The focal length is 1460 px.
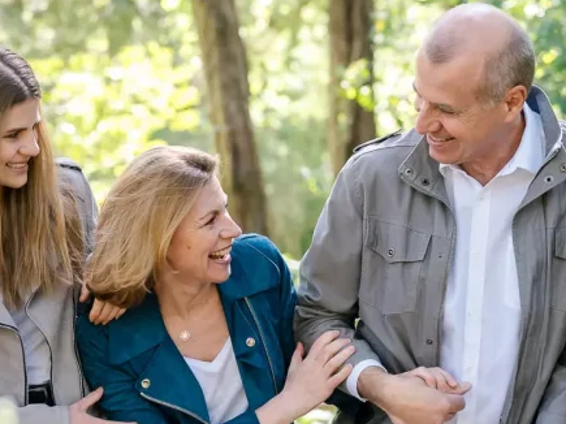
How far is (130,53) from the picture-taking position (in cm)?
1129

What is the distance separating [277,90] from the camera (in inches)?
777

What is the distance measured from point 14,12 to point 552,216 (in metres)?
12.7

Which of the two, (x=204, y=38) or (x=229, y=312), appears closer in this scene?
(x=229, y=312)

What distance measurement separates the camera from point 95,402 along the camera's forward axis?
3.25 m

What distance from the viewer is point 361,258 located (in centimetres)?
347

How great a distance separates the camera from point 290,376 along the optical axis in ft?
10.8

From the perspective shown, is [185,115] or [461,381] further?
[185,115]

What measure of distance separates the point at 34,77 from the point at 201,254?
599 mm

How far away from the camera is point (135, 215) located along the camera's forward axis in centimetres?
322

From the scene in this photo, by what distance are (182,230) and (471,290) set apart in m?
0.69

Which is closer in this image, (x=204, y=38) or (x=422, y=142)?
(x=422, y=142)

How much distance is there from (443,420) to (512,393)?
9.0 inches

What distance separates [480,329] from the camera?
338 cm

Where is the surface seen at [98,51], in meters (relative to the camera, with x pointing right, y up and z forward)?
(-1.93, 1.67, 15.21)

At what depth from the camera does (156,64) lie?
11175 mm

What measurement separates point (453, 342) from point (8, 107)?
1158 millimetres

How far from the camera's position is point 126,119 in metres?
10.5

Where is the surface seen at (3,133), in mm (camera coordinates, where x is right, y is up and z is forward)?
(-627, 176, 3259)

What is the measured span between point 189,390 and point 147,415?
0.36 feet

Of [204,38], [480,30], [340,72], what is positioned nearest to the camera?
[480,30]

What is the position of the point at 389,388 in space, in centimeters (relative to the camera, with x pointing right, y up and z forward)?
(24, -39, 323)

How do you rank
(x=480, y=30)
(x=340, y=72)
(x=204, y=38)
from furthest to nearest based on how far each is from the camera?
(x=340, y=72) > (x=204, y=38) > (x=480, y=30)
